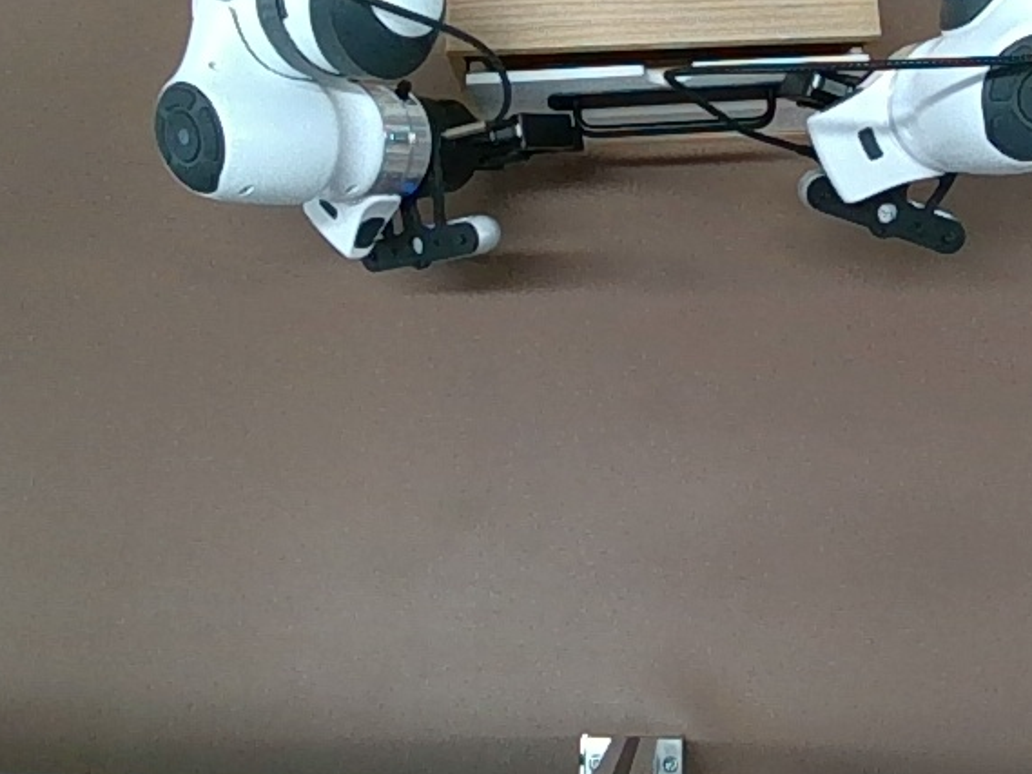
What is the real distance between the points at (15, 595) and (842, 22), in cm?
84.9
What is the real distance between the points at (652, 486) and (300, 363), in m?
0.338
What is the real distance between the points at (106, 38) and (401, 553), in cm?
59.8
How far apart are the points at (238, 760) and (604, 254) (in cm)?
52.4
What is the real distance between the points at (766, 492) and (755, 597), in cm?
8.9
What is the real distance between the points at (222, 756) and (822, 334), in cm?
61.9
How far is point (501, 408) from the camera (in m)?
1.062
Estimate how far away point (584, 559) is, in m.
1.021
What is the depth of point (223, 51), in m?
0.750
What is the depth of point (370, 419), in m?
1.060
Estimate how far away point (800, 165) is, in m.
1.141
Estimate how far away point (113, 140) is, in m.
1.148
